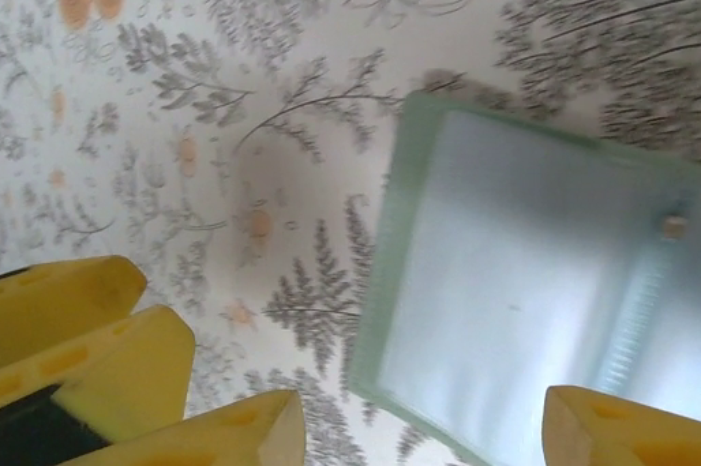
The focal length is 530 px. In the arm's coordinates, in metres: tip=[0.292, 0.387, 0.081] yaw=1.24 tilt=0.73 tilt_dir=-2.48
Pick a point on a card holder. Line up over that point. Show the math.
Card holder: pixel (544, 258)
Going straight down, the gripper lands at: (566, 324)
Error right in the picture ~ -0.006 m
Error up in the picture ~ 0.018 m
Picture right, in the arm's axes = (cos(yaw), sin(yaw)) = (cos(1.24), sin(1.24)) = (0.325, 0.946)
Picture up, in the arm's axes = (-sin(yaw), cos(yaw)) = (-0.946, 0.325)
Move = error right * picture right + error up * picture up = -0.006 * (0.325, 0.946) + 0.018 * (-0.946, 0.325) = (-0.019, 0.000) m
Goal = tip + move = (0.292, 0.387) + (-0.019, 0.000) = (0.273, 0.387) m
Length of the move = sqrt((-0.019)**2 + 0.000**2) = 0.019 m
Lined up already (within 0.02 m)? 0.019 < 0.02, so yes
